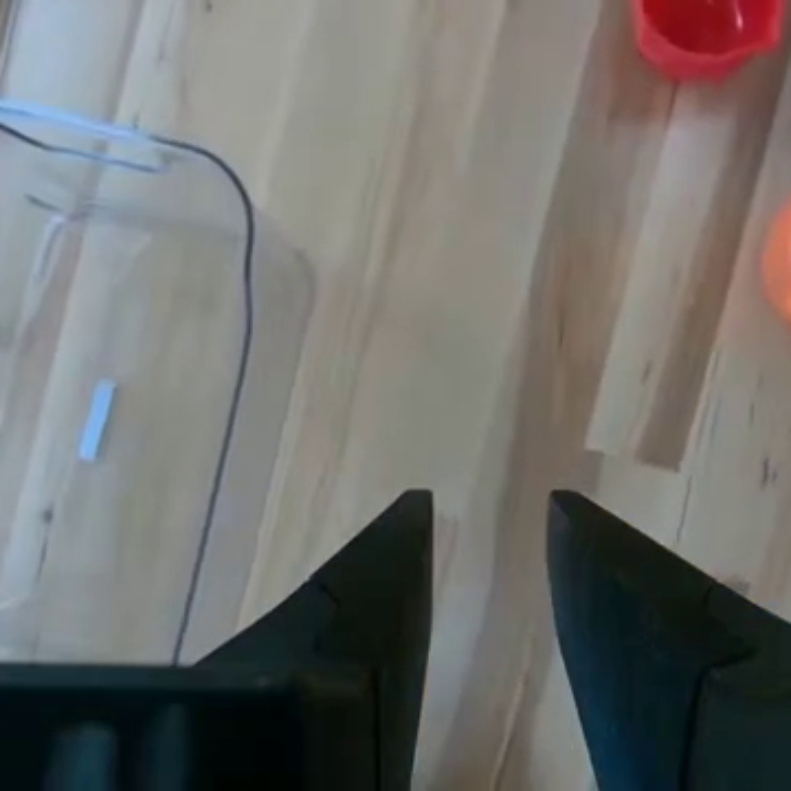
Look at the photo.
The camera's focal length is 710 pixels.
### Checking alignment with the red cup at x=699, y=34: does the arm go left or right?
Right

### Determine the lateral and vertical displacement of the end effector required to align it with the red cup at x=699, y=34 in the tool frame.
10.8cm to the right / 10.2cm up

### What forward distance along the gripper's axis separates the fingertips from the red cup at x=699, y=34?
25.6cm

